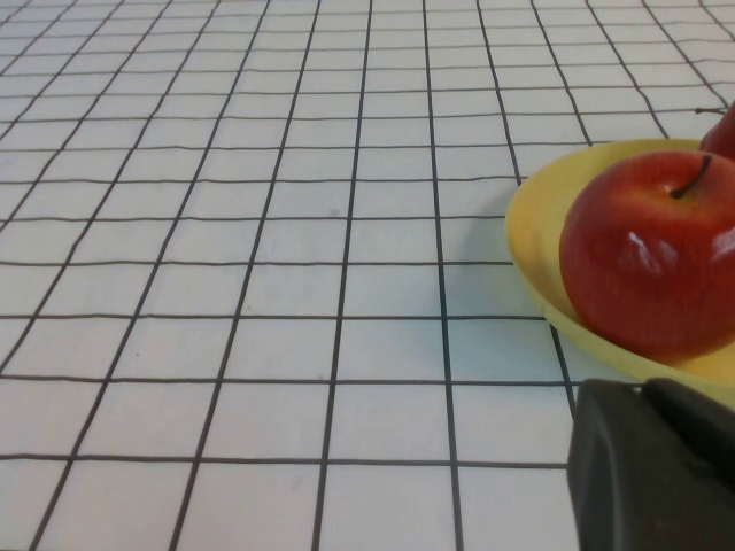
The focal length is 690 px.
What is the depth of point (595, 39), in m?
0.550
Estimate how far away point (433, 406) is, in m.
0.279
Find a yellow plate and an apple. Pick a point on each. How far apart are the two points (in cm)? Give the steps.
Yellow plate: at (542, 201), depth ≈ 36.5 cm
Apple: at (647, 247), depth ≈ 24.7 cm
Offset in the image plane ≈ 3.1 cm
Depth offset = 36.5 - 24.7 = 11.8 cm
Total distance = √(offset in the image plane² + depth offset²) = √(3.1² + 11.8²) = 12.2 cm
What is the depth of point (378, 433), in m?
0.270
